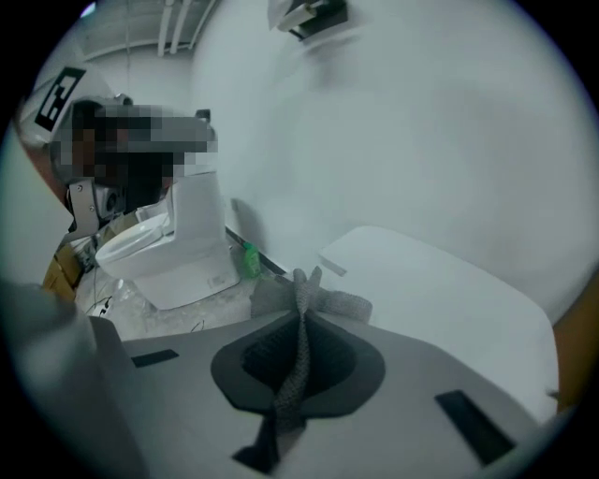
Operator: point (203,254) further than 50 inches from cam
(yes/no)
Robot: No
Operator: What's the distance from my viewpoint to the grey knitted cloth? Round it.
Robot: 5 inches
